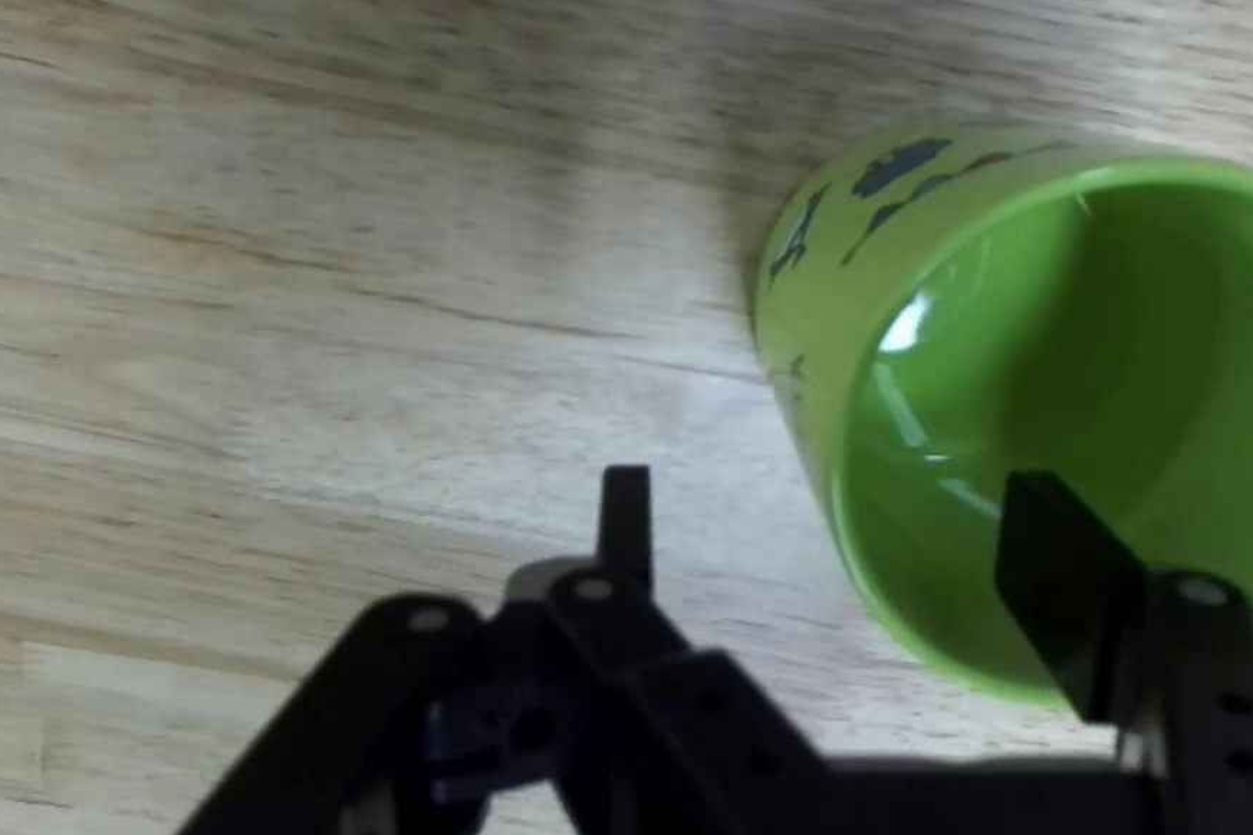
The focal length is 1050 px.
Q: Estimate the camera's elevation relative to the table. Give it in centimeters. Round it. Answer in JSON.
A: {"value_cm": 23}
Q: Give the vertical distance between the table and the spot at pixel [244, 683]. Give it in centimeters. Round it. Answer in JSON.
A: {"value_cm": 0}
